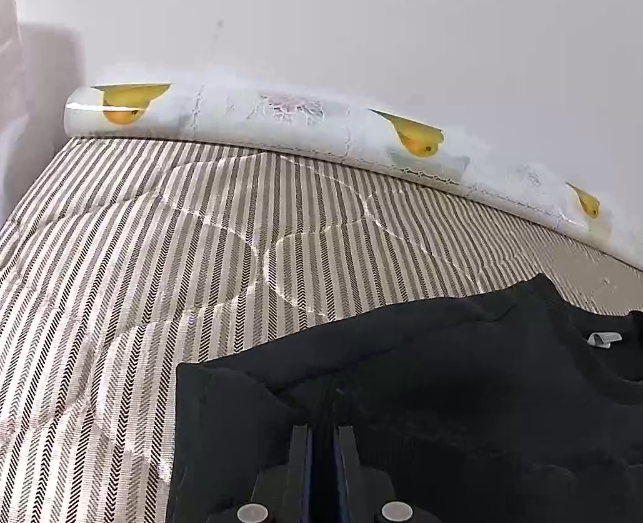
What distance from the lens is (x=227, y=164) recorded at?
27.8 centimetres

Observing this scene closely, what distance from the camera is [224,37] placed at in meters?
0.284

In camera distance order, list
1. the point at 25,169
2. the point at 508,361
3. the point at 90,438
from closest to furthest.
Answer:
1. the point at 90,438
2. the point at 508,361
3. the point at 25,169

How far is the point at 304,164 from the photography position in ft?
1.009

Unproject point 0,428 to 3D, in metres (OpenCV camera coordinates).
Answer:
(-0.134, 0.060, 0.108)

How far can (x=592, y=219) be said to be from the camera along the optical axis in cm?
37.5

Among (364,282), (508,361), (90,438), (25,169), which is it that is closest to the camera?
(90,438)

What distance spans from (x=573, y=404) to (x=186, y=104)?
33.2 cm

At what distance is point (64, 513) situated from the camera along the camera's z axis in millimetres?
95

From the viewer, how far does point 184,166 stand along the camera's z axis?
26.6 centimetres

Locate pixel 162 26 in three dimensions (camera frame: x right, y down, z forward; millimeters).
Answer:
(-130, -208, 268)

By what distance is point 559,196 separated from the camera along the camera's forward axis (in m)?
0.364

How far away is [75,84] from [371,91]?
0.269 m

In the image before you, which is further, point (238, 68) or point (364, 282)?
point (238, 68)

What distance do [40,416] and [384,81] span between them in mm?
347

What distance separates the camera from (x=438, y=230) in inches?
11.46

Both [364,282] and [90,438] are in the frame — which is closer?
[90,438]

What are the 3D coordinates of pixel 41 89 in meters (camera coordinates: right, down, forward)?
(-0.236, -0.164, 0.248)

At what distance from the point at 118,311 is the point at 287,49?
0.829 feet

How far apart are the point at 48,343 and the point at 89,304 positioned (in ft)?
0.094

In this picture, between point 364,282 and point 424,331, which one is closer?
point 424,331

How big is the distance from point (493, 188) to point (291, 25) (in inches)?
9.04

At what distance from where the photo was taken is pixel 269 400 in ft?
0.436
